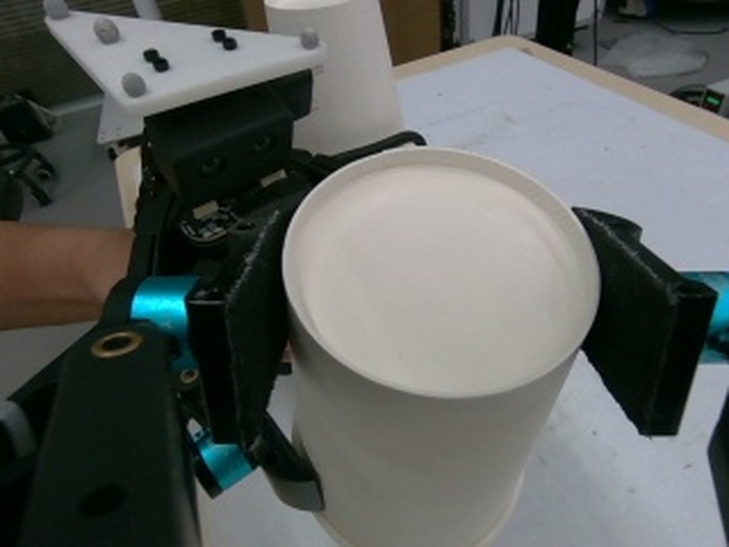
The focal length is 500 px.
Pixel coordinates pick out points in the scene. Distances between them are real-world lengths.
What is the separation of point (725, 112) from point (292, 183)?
1847mm

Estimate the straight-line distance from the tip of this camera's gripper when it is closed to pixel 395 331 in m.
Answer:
0.03

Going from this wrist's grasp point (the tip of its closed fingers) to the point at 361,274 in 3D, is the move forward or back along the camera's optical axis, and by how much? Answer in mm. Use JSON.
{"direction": "back", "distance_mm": 19}

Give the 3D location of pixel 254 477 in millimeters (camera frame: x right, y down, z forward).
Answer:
(-59, 109, 267)

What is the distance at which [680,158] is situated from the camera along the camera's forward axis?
1.400 ft

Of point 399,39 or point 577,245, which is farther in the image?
point 399,39

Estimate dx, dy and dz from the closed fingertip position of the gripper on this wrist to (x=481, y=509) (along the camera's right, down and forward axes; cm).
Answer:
(1.3, 4.8, 0.0)

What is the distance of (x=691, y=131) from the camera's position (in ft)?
1.50

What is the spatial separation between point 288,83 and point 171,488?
142mm

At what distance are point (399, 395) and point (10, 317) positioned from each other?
279 mm

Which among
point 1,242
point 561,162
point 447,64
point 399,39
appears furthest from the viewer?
point 399,39

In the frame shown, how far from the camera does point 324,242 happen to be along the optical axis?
0.10 meters

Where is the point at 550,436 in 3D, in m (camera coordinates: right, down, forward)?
(0.099, 0.087, 0.258)

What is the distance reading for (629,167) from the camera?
1.393 ft

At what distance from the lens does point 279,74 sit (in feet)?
0.48

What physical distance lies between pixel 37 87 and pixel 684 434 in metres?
3.02

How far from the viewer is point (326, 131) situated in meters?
0.25

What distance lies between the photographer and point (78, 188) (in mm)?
1978

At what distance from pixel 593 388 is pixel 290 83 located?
0.23 metres

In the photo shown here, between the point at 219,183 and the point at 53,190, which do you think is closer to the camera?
the point at 219,183

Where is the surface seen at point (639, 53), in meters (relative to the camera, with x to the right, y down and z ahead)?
(1.270, -1.018, 2.214)

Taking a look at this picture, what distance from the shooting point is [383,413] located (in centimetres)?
8.3

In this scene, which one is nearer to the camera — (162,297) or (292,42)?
(162,297)

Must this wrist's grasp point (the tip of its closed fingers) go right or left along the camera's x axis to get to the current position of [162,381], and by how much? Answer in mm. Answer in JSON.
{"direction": "left", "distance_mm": 40}

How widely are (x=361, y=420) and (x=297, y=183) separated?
0.11 m

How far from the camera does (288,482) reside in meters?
0.12

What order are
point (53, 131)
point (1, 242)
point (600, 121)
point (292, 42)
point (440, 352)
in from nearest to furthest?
point (440, 352) < point (292, 42) < point (1, 242) < point (600, 121) < point (53, 131)
